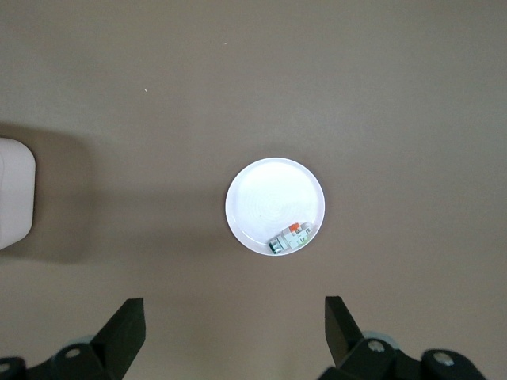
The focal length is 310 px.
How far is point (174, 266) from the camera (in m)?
0.604
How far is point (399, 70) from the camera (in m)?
0.553
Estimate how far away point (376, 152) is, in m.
0.572
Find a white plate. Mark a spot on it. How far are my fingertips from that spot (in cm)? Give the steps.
Where the fingertips would meet: pixel (235, 302), depth ≈ 16.4 cm
White plate: pixel (275, 193), depth ≈ 58.1 cm
Ahead = object depth - fingertip depth = 58.1 - 16.4 = 41.7 cm
Right of the fingertips ≈ 4.9 cm
Down from the fingertips ≈ -5.5 cm
Distance = sqrt(ahead^2 + right^2 + down^2) = sqrt(41.7^2 + 4.9^2 + (-5.5)^2) = 42.3 cm
